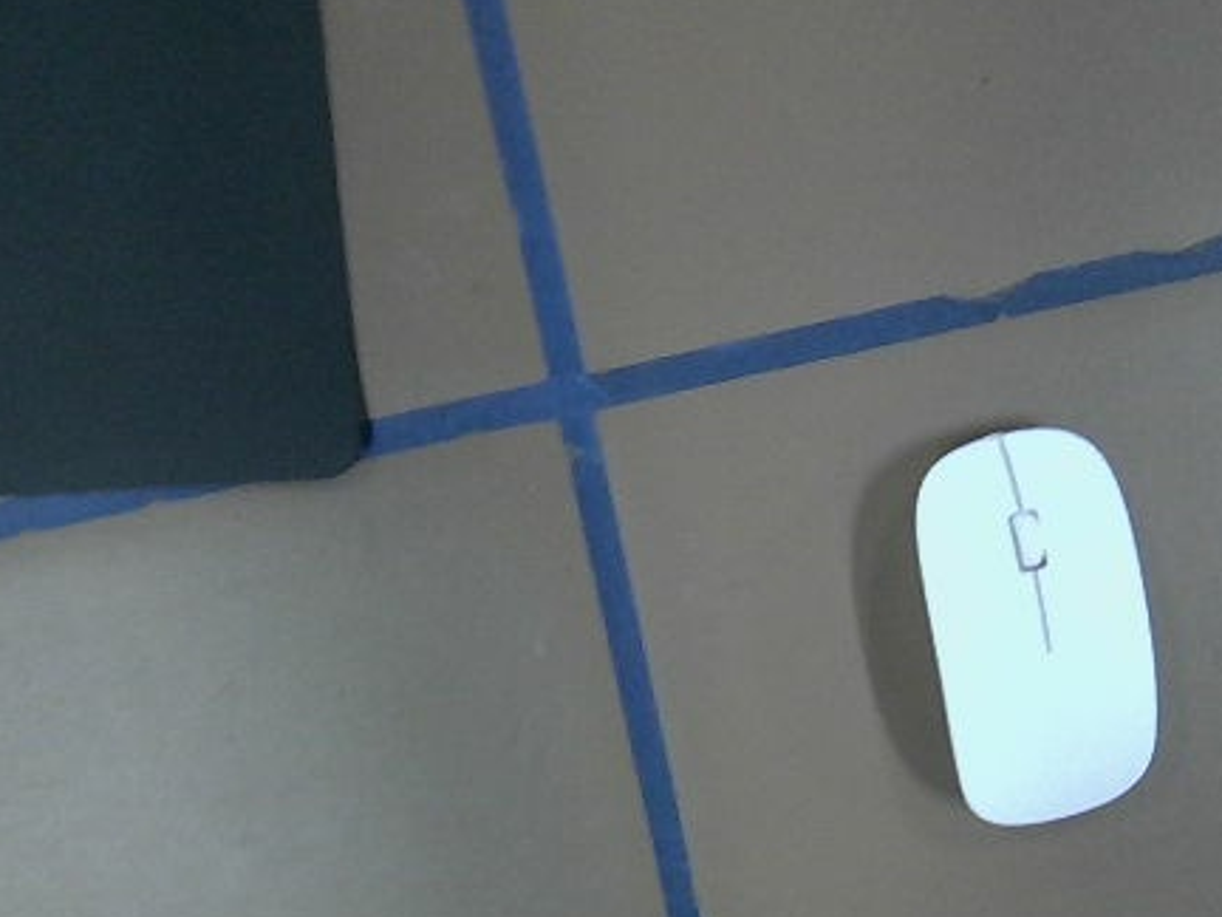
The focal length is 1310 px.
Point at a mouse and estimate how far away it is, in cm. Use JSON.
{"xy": [1028, 544], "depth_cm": 34.8}
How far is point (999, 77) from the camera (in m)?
0.338
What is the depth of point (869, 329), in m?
0.353
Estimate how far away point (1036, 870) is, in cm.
39.8
